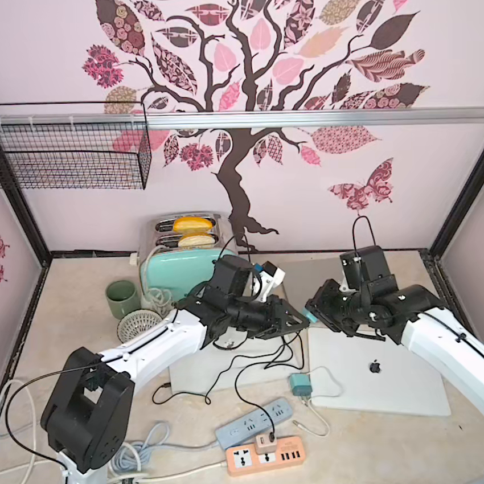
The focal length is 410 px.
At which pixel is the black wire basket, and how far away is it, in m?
(104, 142), 0.952 m
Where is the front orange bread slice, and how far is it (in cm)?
(189, 240), 100.0 cm
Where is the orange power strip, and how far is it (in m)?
(289, 452), 0.838 m
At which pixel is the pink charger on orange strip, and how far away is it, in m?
(263, 445), 0.806 m
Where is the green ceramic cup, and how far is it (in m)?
(122, 298), 1.056 m
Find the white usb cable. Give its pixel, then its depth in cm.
(308, 398), 93.0 cm
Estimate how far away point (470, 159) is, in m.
1.054
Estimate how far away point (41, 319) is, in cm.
108.2
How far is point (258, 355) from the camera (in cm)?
88.4
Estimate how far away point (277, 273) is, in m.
0.818
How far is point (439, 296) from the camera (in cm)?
113.5
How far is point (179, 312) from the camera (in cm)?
64.9
